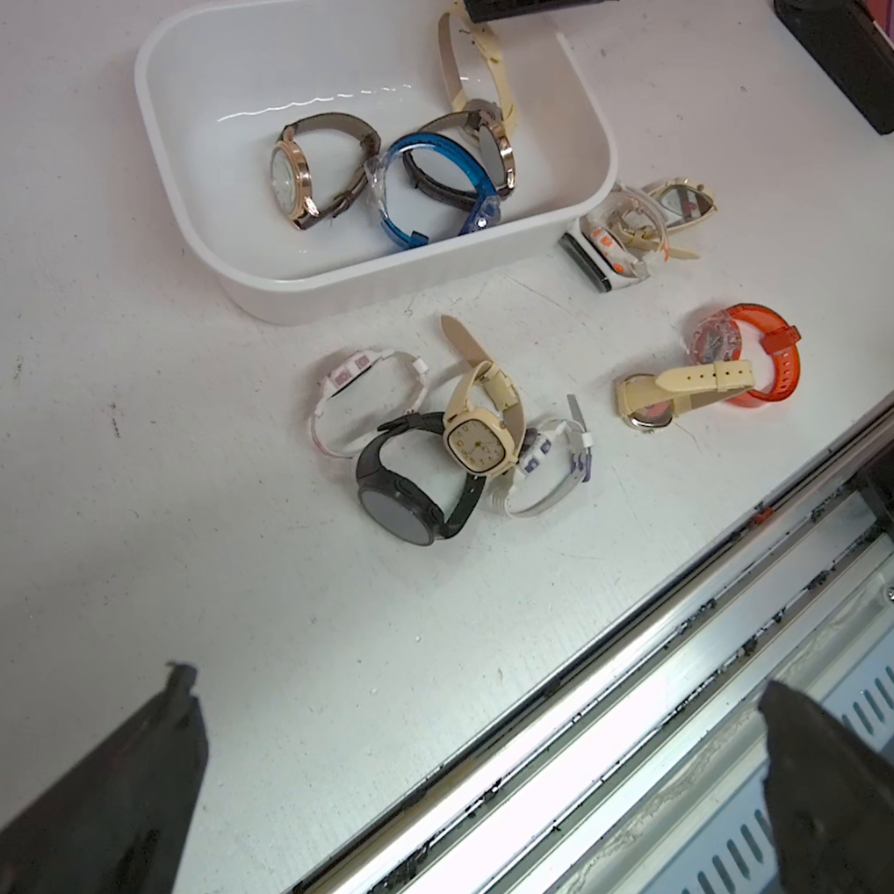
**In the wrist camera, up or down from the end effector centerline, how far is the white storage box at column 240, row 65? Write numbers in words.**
Up by ninety-two millimetres.

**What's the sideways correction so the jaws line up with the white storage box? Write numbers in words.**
Left by one hundred thirty-four millimetres.

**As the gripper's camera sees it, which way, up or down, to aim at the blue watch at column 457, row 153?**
Up.

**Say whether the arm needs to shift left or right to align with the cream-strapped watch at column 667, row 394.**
Right.

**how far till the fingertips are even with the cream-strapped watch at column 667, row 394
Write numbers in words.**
Two hundred thirty-nine millimetres.

